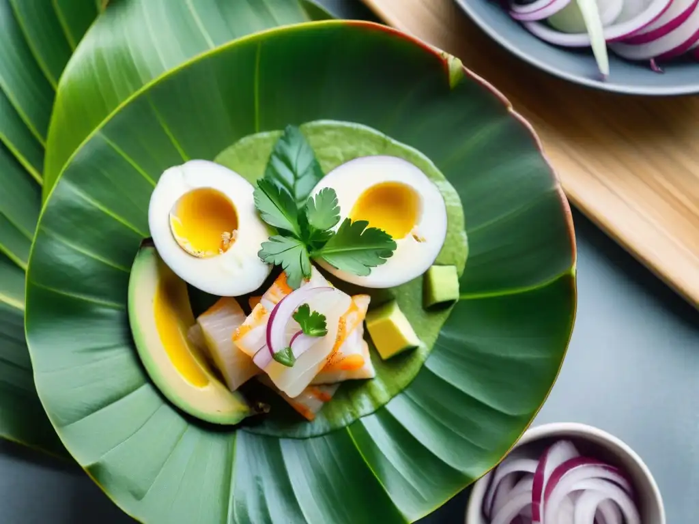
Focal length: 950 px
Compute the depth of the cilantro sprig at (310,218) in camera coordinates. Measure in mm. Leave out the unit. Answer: 378
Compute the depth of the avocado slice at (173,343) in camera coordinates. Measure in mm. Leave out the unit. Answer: 386
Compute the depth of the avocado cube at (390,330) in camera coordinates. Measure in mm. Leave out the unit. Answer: 391
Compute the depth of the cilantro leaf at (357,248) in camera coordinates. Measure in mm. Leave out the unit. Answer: 375
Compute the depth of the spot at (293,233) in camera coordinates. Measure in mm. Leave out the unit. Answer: 379
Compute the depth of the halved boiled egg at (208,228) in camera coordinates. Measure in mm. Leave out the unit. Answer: 393
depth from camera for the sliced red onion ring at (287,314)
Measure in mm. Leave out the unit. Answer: 368
